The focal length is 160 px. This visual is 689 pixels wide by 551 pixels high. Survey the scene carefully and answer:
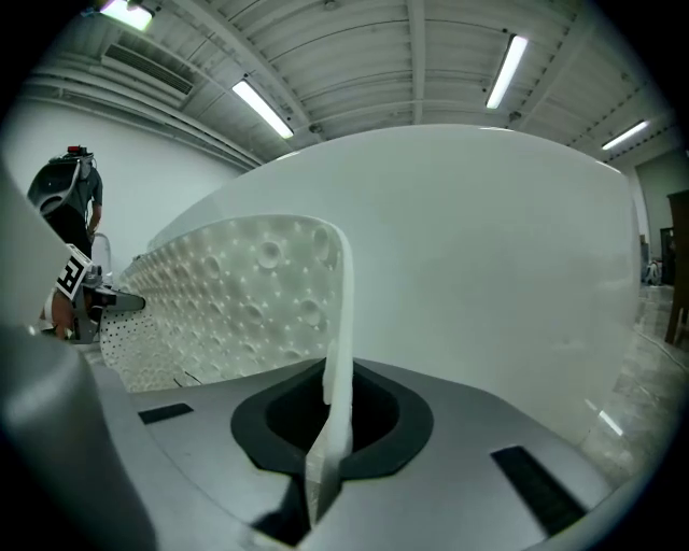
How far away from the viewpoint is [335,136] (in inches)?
94.53

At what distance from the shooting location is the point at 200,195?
1845 mm

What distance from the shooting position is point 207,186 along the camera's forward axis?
192.8 centimetres

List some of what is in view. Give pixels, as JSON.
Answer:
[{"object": "studded sheet", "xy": [227, 292]}]

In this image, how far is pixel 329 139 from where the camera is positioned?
2481 mm

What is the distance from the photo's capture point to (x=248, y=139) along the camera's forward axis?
2.102 m

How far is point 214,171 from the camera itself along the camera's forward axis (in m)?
2.005

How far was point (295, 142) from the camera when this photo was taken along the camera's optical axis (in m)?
2.462

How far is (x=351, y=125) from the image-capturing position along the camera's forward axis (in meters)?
2.156

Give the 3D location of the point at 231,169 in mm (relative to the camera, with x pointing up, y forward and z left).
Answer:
(1959, 2317, 2018)
